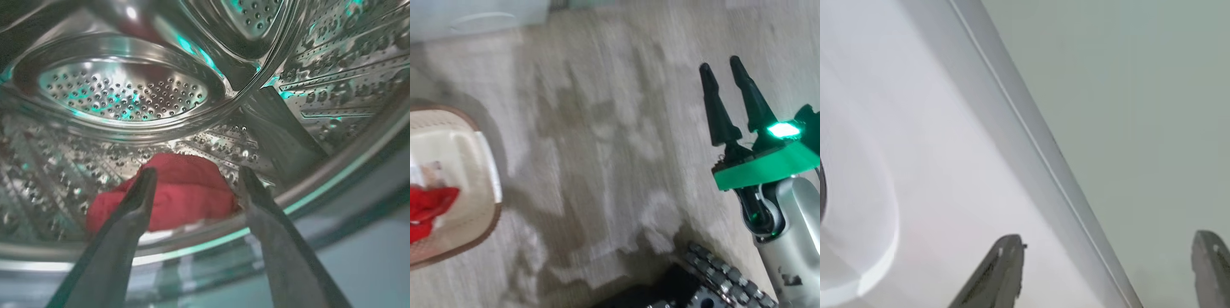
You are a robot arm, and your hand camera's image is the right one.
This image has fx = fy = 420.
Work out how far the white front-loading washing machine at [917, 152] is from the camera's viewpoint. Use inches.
About 12.3 inches
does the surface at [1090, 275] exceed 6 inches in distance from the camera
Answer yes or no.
Yes
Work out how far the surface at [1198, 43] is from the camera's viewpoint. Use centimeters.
About 22.6 centimeters
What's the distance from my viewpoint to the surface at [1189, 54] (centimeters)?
About 23.1 centimeters
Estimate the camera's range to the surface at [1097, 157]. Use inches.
About 11.4 inches
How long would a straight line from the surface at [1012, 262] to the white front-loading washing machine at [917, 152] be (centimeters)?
About 22.9 centimeters
